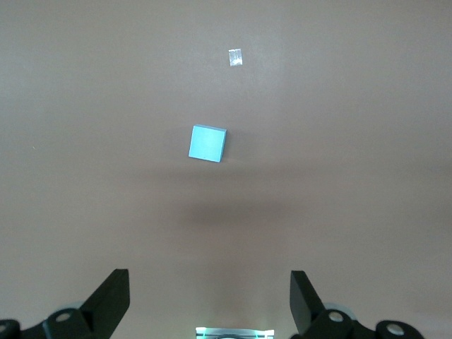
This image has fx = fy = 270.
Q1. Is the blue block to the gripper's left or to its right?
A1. left

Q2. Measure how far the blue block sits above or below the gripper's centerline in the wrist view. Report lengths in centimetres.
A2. 9.3 cm up

